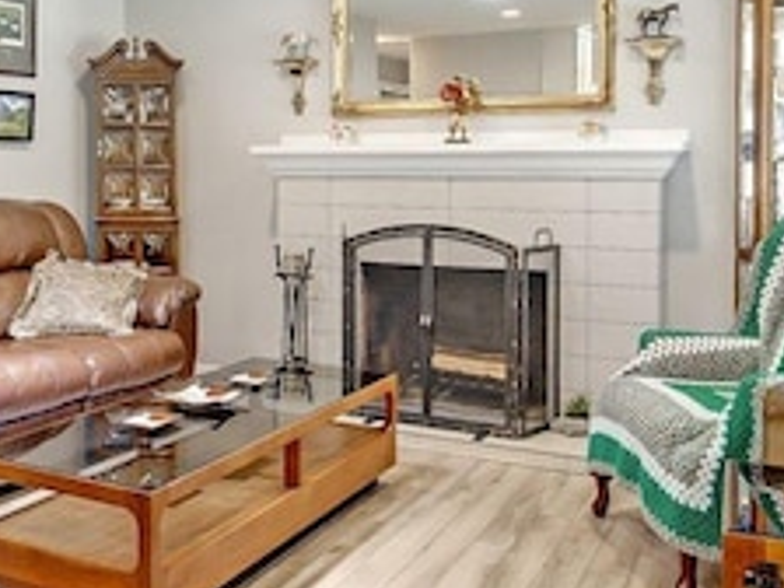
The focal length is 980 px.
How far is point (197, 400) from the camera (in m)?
3.270
